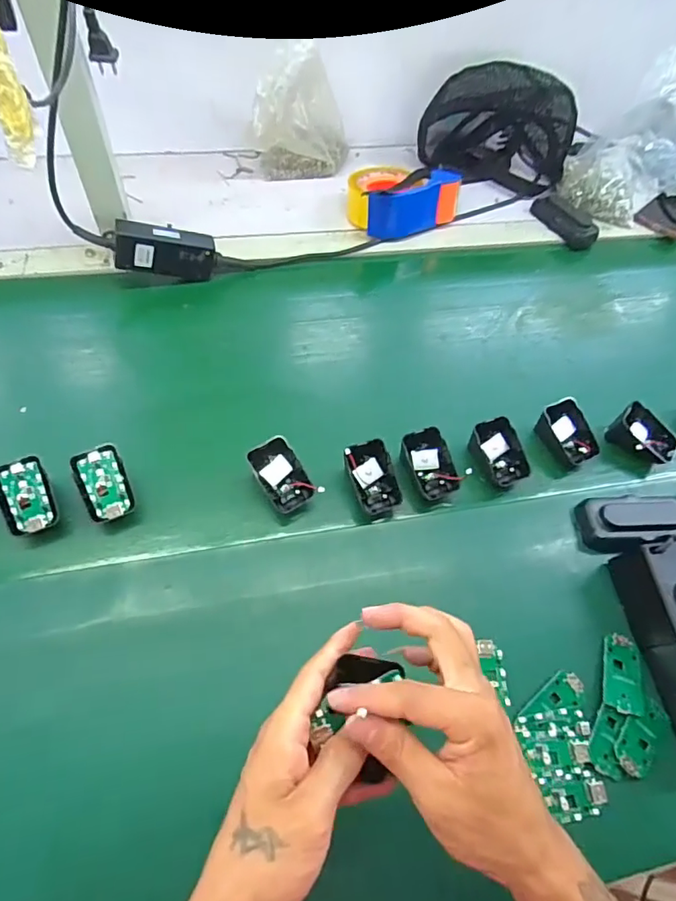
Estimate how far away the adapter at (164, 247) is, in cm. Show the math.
Opposite edges: (113, 243), (216, 261)
Actual size ≈ 12.8 cm
Apparent size = √((216 − 113)² + (261 − 243)²) = 105 px
Focal length ≈ 510 px
Depth = focal length × actual size / apparent size = 510 × 12.8 / 105 = 62.2 cm
